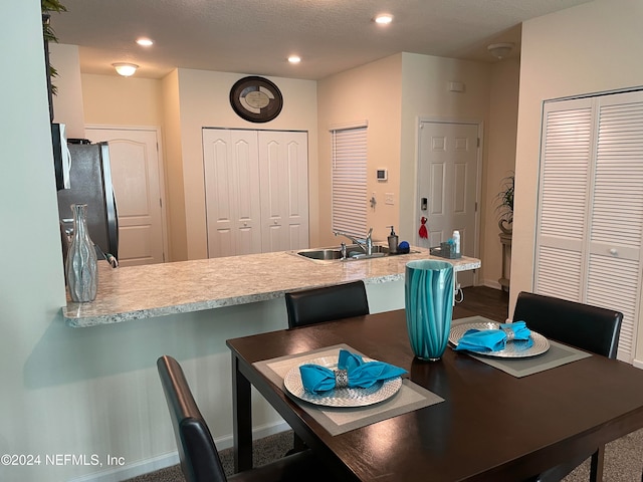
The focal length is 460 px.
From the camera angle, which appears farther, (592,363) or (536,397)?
(592,363)

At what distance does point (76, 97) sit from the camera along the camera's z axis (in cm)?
414

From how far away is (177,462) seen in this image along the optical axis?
2.28 m

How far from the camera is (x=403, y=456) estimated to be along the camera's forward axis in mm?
1022

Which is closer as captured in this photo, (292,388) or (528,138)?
(292,388)

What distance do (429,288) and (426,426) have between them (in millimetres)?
465

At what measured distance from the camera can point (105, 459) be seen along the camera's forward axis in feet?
7.01

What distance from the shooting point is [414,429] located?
44.4 inches

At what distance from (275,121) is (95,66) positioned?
207 centimetres

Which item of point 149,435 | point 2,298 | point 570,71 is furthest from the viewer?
point 570,71

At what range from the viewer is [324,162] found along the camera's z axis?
6098 mm

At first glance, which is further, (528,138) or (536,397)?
(528,138)

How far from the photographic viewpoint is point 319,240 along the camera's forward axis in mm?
6418

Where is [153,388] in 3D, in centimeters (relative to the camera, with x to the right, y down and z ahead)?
(-80, 70, 221)

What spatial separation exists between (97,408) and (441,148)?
4.09m

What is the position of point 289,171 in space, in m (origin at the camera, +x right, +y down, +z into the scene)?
(-0.41, -0.91, 6.07)

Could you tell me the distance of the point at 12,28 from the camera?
1699 mm

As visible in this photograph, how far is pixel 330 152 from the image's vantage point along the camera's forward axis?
5.91 meters

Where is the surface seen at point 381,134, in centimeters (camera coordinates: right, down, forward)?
(64, -114, 494)

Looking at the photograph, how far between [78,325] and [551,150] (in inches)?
134

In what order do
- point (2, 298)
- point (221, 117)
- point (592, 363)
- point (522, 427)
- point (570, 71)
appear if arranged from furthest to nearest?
point (221, 117), point (570, 71), point (2, 298), point (592, 363), point (522, 427)

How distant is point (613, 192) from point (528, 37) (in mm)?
1403

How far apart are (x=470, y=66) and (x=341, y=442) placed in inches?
192
